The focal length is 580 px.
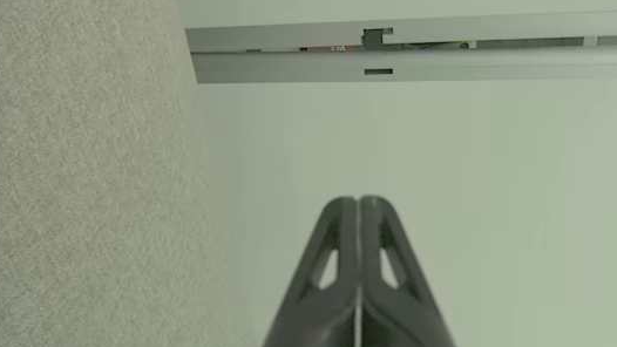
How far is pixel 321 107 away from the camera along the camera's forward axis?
0.736m

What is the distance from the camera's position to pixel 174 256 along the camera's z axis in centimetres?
35.1

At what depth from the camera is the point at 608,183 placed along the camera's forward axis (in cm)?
72.9

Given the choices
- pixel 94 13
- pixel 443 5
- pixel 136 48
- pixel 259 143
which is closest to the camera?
pixel 94 13

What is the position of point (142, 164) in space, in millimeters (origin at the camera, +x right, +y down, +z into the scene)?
(-88, -5, 314)

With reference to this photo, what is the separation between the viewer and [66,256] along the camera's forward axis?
24.3 cm

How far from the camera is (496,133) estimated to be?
71.9 centimetres

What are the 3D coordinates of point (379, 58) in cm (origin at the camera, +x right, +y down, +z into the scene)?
(9.0, -14.3, 69.7)

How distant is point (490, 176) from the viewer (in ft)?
2.467

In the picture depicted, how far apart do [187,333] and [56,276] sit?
147mm

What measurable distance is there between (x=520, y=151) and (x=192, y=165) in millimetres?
487

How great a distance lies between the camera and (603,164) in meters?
0.715

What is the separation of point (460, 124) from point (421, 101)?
6.0cm

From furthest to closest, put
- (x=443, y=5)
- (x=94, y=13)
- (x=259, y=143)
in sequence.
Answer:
1. (x=259, y=143)
2. (x=443, y=5)
3. (x=94, y=13)

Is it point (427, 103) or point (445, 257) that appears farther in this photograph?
point (445, 257)

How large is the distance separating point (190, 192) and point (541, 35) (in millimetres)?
478

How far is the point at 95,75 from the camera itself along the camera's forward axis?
0.890 ft

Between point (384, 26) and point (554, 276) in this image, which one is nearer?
point (384, 26)

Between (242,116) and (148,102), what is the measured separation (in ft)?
1.419

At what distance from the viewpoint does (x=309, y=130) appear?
0.757 meters

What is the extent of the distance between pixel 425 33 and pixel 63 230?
20.65 inches

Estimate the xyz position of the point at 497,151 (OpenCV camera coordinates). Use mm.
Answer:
(250, -29, 732)
